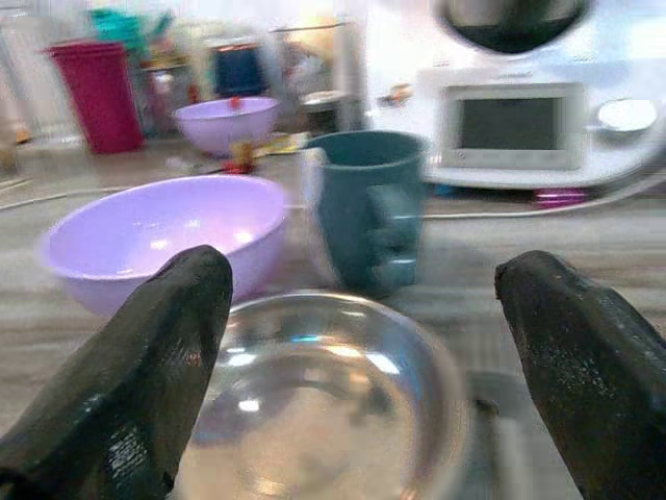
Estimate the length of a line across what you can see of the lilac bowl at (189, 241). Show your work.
Actual span ≈ 12.5 cm
Edge pixels: (41, 259), (284, 231)
Span in pixels = √((284 − 41)² + (259 − 231)²) = 245 px
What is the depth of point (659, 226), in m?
0.318
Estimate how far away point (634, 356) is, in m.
0.060
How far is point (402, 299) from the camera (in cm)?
25.5
